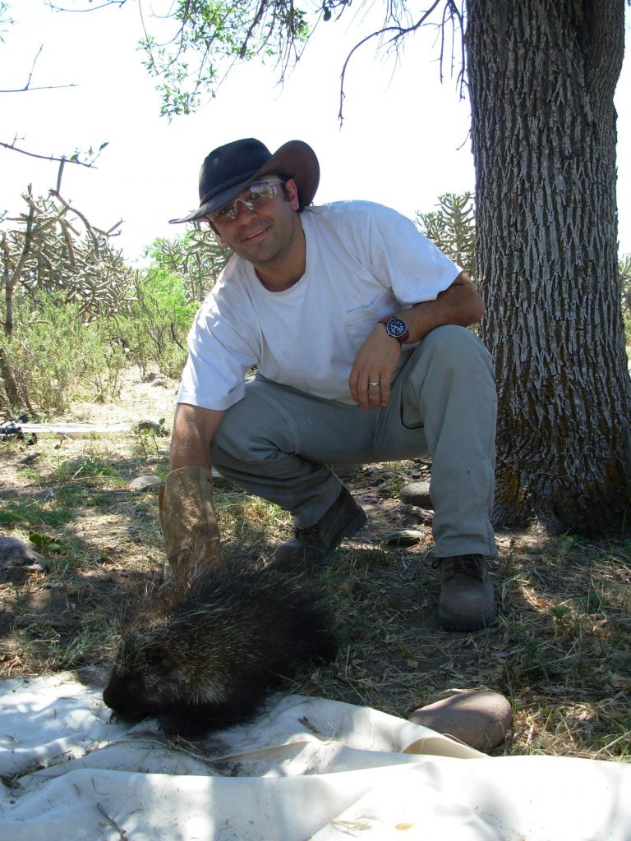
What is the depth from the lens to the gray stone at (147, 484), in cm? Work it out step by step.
Edges: (128, 484), (161, 482)
Physical span parallel to the image plane ≈ 20.8 cm
Span in the image = √((161 − 128)² + (484 − 482)²) = 33 px
Focal length ≈ 770 px
Depth = focal length × physical span ÷ span in the image = 770 × 20.8 ÷ 33 = 485.3 cm
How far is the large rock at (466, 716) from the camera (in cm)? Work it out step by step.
Edges: (417, 709), (500, 744)
Physical span parallel to the image plane ≈ 25.5 cm
Span in the image = √((500 − 417)² + (744 − 709)²) = 90 px
Depth = focal length × physical span ÷ span in the image = 770 × 25.5 ÷ 90 = 218.2 cm
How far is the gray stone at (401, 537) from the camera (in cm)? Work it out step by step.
Edges: (384, 538), (424, 538)
Physical span parallel to the image plane ≈ 19.2 cm
Span in the image = 424 − 384 = 40 px
Depth = focal length × physical span ÷ span in the image = 770 × 19.2 ÷ 40 = 369.6 cm
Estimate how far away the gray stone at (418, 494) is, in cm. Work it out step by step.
Edges: (398, 496), (430, 496)
Physical span parallel to the image plane ≈ 17.3 cm
Span in the image = 430 − 398 = 32 px
Depth = focal length × physical span ÷ span in the image = 770 × 17.3 ÷ 32 = 416.3 cm
